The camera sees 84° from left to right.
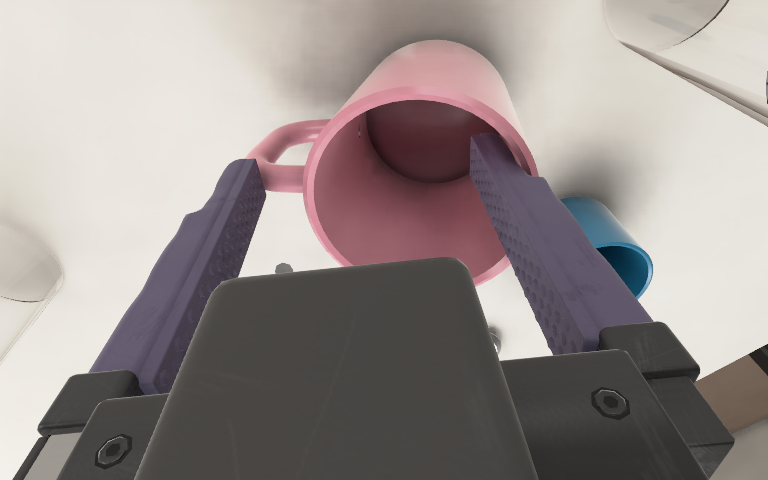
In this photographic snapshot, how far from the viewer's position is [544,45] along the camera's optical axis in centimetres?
21.4

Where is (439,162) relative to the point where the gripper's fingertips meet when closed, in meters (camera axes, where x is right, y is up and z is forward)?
(0.037, 0.014, 0.068)

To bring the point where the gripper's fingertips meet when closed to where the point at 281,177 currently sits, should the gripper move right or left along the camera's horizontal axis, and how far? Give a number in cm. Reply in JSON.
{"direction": "left", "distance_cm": 3.2}

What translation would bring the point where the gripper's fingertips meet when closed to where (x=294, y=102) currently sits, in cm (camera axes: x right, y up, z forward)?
(-4.0, 4.4, 5.9)

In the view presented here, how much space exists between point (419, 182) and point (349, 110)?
0.371ft

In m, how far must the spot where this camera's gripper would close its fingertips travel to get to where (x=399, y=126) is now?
0.069

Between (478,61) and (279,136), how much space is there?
0.094m

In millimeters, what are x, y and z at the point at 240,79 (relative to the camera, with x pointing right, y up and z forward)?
(-73, 81, 218)

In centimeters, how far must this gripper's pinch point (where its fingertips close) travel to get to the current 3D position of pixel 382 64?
5.2

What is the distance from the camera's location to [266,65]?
21.4 cm

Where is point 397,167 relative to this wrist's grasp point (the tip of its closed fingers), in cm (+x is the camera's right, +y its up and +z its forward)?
(1.5, 1.2, 7.3)

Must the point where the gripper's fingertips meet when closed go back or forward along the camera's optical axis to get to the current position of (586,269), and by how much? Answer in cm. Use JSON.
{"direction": "back", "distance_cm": 7.3}

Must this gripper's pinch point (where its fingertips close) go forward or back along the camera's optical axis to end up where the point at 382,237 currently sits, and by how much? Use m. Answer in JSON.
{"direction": "forward", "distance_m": 0.026}

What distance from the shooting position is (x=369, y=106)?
0.431 ft

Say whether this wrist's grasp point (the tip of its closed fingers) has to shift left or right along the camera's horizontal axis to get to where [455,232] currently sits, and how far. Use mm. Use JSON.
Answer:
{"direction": "right", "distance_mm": 40}

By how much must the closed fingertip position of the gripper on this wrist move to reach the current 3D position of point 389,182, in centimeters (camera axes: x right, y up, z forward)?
(1.0, 0.2, 6.3)

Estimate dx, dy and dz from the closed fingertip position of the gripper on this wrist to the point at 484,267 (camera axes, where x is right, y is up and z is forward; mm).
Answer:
(45, -39, -3)

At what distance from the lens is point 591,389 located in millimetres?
59

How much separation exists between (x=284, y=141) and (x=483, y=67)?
93 millimetres

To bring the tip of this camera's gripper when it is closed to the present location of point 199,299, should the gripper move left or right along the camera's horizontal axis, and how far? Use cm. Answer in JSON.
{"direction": "left", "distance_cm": 3.7}
